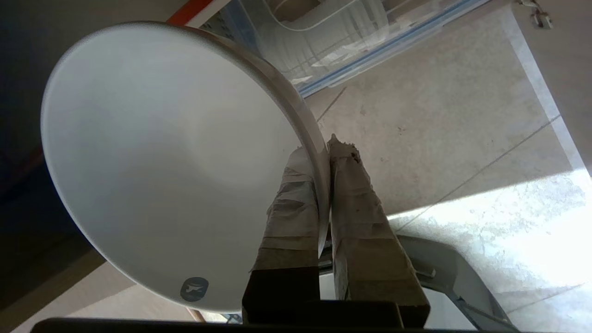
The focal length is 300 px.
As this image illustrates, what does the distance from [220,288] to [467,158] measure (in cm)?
63.0

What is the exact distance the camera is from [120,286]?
1043mm

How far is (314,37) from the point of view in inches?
14.48

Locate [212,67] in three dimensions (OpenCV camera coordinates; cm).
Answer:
(-3.6, -4.2, 12.5)

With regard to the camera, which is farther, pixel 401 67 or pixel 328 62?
pixel 401 67

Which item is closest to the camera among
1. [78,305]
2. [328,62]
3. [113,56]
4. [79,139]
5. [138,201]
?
[113,56]

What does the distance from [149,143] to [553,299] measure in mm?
906

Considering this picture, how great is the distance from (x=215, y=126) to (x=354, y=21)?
273mm

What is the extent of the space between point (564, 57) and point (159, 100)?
50.8 centimetres

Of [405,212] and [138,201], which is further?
[405,212]

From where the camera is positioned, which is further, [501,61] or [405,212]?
[405,212]

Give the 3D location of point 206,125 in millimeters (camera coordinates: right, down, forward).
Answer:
(-47, -22, 155)

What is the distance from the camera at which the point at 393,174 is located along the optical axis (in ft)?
2.319

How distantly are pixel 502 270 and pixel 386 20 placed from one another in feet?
2.183

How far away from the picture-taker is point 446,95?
23.74 inches

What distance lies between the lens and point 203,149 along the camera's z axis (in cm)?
16.2

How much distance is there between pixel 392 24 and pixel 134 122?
30.4 cm

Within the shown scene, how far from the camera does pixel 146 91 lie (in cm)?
13.7

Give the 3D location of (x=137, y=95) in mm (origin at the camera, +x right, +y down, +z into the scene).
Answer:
(-74, -33, 137)

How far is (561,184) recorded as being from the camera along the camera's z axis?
583mm

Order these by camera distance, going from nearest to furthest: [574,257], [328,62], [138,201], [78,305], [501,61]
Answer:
1. [138,201]
2. [328,62]
3. [501,61]
4. [574,257]
5. [78,305]

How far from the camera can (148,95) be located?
0.138 m

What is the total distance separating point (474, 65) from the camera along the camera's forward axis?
565 millimetres
